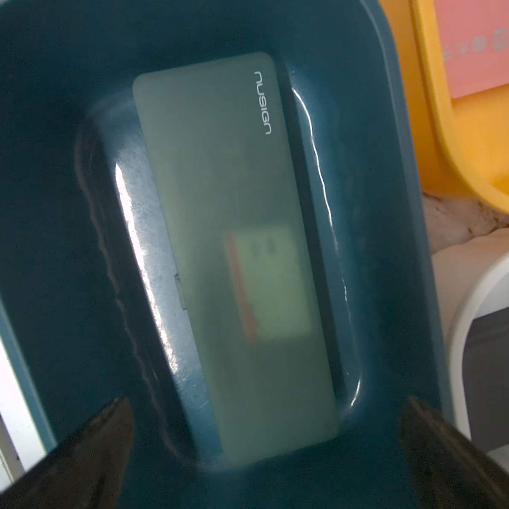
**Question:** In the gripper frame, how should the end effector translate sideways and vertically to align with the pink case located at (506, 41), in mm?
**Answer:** Right by 123 mm; up by 114 mm

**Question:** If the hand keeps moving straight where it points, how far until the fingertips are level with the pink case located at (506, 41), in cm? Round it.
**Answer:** Roughly 12 cm

